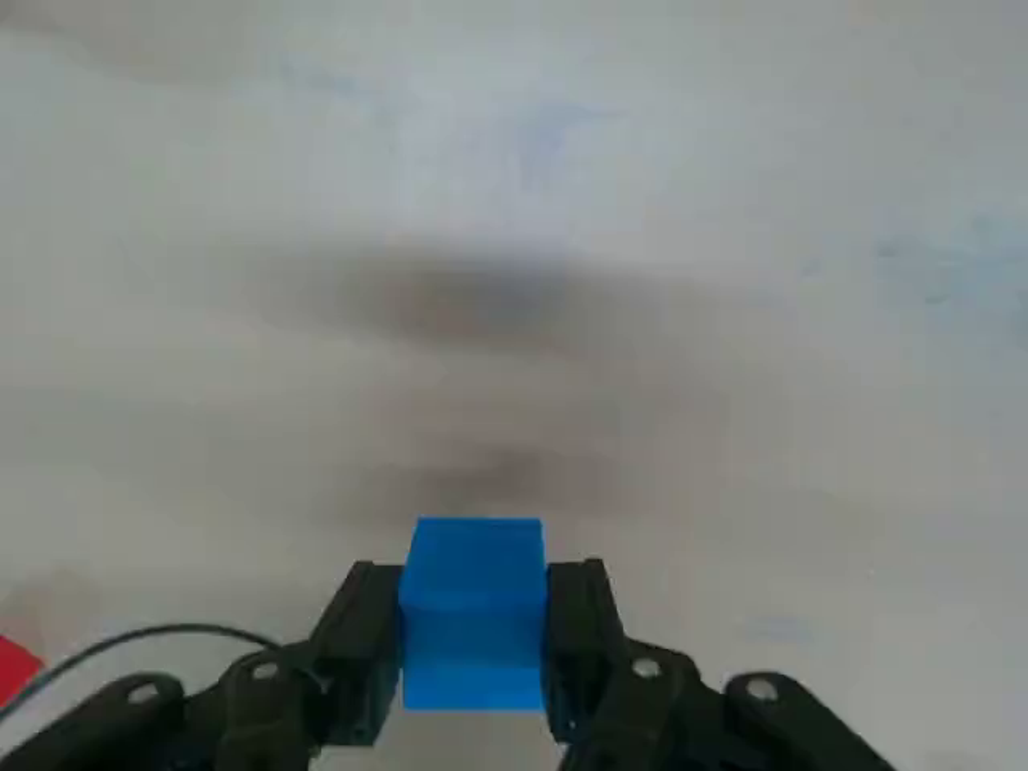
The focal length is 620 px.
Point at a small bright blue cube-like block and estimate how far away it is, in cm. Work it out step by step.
Position in the image: (484, 641)
Opposite edges: (403, 615), (543, 615)
Size in pixels = 543 - 403 = 140 px
Real size ≈ 2.8 cm
Distance = focal length · real size / size in pixels = 620 · 2.8 / 140 = 12.4 cm
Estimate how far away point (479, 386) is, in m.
0.270
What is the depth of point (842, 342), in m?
0.272
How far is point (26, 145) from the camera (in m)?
0.236
